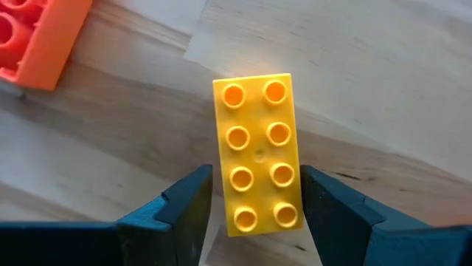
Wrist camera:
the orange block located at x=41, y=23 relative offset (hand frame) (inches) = left: 3.3, then up: 2.5, then forward: 0.1
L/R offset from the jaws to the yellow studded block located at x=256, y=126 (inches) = left: 0.1
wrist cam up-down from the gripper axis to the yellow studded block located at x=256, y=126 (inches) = up: 1.0
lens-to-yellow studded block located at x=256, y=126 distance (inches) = 3.7
